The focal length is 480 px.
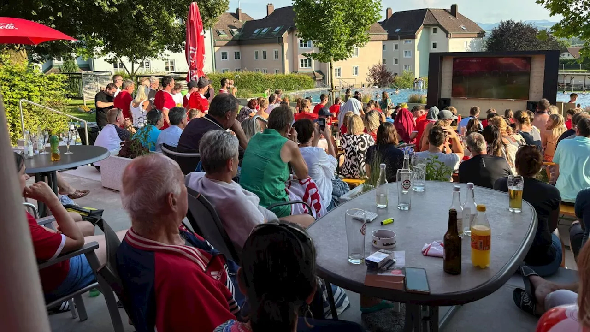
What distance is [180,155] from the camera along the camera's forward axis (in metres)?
4.99

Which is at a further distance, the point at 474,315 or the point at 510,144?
the point at 510,144

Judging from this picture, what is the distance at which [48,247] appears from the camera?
2422 mm

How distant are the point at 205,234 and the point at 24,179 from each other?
1125mm

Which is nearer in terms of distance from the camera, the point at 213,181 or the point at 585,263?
the point at 585,263

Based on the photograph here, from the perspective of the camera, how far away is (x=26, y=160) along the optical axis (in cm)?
432

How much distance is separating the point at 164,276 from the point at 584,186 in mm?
4485

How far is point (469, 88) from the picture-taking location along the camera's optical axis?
15812mm

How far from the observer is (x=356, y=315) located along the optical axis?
318 cm

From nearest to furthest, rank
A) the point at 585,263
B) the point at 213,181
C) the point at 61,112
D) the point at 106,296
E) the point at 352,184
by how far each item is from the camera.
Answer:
the point at 585,263 → the point at 106,296 → the point at 213,181 → the point at 352,184 → the point at 61,112

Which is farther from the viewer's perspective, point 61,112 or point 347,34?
point 347,34

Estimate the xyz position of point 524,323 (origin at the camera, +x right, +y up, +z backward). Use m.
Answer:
(1.45, -1.00, -3.01)

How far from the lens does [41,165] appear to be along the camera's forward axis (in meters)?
4.04

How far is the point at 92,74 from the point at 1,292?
2760 cm

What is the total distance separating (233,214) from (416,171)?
4.74 ft

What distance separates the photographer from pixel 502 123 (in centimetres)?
579

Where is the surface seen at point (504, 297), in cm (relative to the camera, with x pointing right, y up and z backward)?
(146, -91, -331)

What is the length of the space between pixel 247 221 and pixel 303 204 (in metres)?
1.15

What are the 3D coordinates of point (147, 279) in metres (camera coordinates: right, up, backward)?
(-0.57, -0.44, -1.83)

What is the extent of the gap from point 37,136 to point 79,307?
2161 millimetres

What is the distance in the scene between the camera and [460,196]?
3303 mm

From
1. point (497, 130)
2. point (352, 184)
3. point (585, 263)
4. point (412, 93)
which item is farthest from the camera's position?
point (412, 93)

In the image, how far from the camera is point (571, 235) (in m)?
3.64
